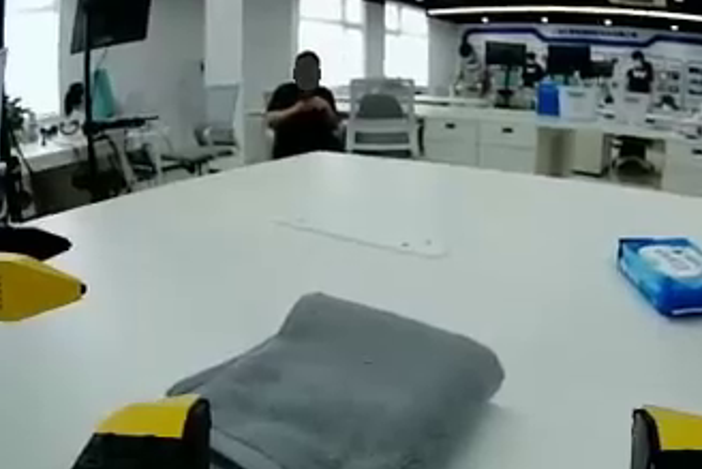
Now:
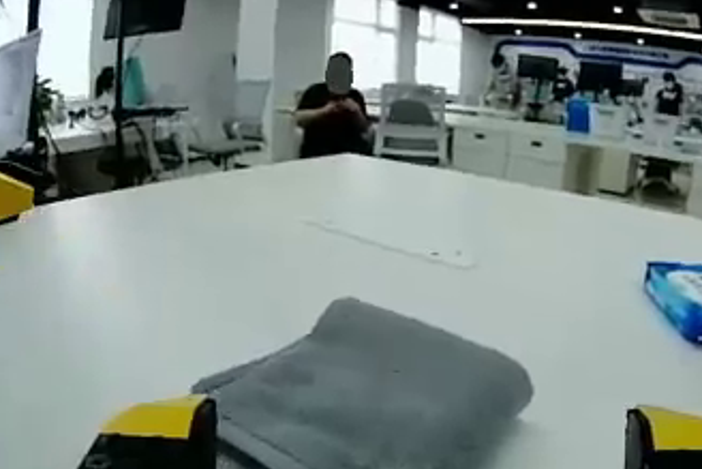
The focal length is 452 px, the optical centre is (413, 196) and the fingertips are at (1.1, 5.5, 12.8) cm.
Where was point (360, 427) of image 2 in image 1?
[331, 421]
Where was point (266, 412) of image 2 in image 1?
[238, 411]
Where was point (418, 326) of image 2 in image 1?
[388, 318]
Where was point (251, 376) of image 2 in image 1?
[222, 377]
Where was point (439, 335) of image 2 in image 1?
[410, 325]
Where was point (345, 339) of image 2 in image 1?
[314, 335]
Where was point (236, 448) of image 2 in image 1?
[212, 448]
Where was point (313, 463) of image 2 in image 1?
[284, 459]
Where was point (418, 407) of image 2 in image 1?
[387, 398]
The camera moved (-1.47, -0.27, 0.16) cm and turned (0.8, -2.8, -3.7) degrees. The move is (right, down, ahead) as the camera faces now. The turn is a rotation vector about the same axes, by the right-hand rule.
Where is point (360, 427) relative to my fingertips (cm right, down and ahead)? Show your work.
Same point in image 1: (331, 421)
Lens distortion: too large to triangulate
Depth ≈ 23.4 cm
Right of the camera ≈ -3.0 cm
Down from the camera ≈ 13.2 cm
Offset = (right, down, depth) - fingertips = (-3.0, 13.2, 23.4) - (1.1, 5.5, 12.8) = (-4.1, 7.7, 10.6) cm
Between the fingers? no
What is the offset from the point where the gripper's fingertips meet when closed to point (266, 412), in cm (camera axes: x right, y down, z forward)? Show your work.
Same point in image 1: (238, 411)
Lens distortion: too large to triangulate
Depth ≈ 24.0 cm
Right of the camera ≈ -8.9 cm
Down from the camera ≈ 13.0 cm
Offset = (right, down, depth) - fingertips = (-8.9, 13.0, 24.0) - (1.1, 5.5, 12.8) = (-10.0, 7.5, 11.2) cm
Between the fingers? no
